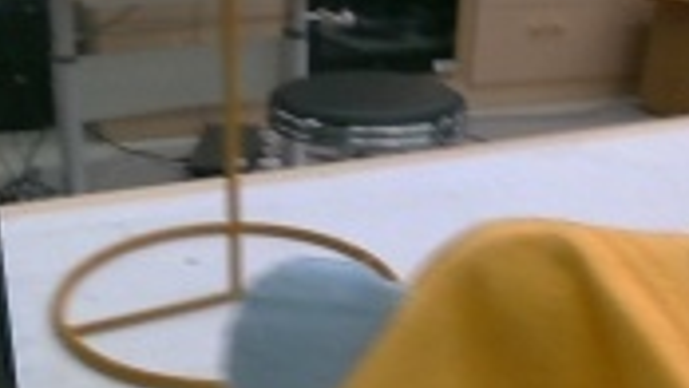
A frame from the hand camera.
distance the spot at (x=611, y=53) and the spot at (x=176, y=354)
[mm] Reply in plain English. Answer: Straight-line distance, the spot at (x=611, y=53) to the spot at (x=176, y=354): 3161 mm.
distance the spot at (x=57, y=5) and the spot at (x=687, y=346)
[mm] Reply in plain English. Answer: Straight-line distance, the spot at (x=57, y=5) to the spot at (x=687, y=346): 1779 mm.
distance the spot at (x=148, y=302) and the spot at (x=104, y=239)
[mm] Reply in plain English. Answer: Straight-line distance, the spot at (x=148, y=302) to the spot at (x=104, y=239): 79 mm.
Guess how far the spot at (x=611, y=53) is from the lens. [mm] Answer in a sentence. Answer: The distance from the camera to the spot at (x=611, y=53) is 3269 mm.
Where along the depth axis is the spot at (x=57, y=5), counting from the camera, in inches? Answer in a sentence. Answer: The spot at (x=57, y=5) appears at a camera distance of 69.2 in.
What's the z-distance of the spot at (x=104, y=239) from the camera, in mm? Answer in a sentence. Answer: The z-distance from the camera to the spot at (x=104, y=239) is 452 mm.
